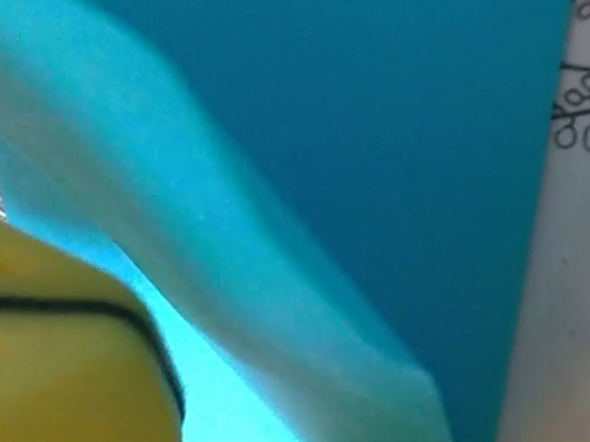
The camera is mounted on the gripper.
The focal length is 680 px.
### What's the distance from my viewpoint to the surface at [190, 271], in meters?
0.076 m

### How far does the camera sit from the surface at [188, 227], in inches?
2.8 in

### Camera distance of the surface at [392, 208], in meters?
0.060 m

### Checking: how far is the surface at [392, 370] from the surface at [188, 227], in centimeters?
2.5 cm

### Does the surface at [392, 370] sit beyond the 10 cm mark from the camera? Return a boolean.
false

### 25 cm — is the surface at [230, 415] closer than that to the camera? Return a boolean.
true

